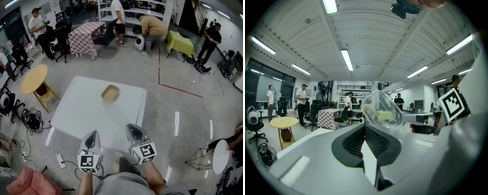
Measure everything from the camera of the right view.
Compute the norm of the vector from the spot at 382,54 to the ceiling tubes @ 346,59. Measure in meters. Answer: 1.347 m
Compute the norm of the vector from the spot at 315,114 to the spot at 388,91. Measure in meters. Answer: 6.096 m
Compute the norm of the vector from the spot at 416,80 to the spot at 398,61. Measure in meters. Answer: 3.067 m
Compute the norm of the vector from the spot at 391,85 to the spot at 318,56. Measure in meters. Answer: 6.127 m
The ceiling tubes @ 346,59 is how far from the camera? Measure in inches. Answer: 67.9 in
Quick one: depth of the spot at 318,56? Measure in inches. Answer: 68.0 in
